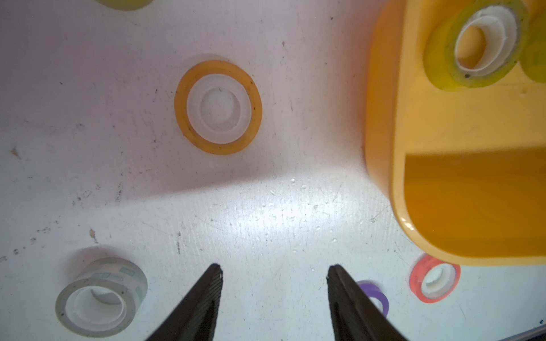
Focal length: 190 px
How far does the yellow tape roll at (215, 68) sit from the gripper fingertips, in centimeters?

About 11.5 centimeters.

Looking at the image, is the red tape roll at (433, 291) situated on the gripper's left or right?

Right.

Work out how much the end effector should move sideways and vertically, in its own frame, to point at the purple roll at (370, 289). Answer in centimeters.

9.4 centimeters to the right and 9.2 centimeters down.

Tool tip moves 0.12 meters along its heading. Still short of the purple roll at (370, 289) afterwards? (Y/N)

N.

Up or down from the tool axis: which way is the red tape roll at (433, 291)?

Down.

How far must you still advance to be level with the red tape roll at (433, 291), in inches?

About 2.5 inches.

